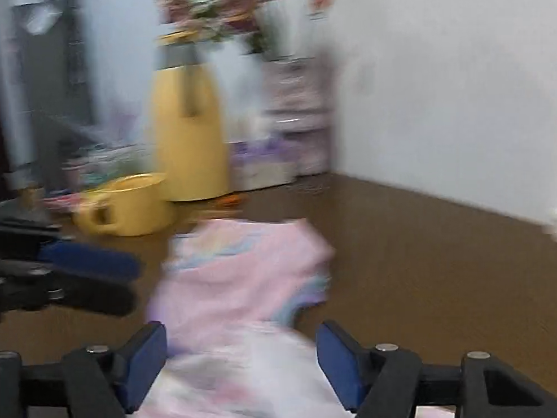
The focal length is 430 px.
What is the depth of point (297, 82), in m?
0.791
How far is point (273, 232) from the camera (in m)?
0.496
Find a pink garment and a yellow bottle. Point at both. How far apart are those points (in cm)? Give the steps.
Pink garment: pixel (231, 272), depth ~ 44.7 cm
Yellow bottle: pixel (191, 149), depth ~ 74.8 cm
Gap in the image plane ~ 20.1 cm
Depth gap = 74.8 - 44.7 = 30.1 cm
Straight-line distance = sqrt(gap in the image plane**2 + depth gap**2) = sqrt(20.1**2 + 30.1**2) = 36.2 cm
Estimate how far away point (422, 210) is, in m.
0.616
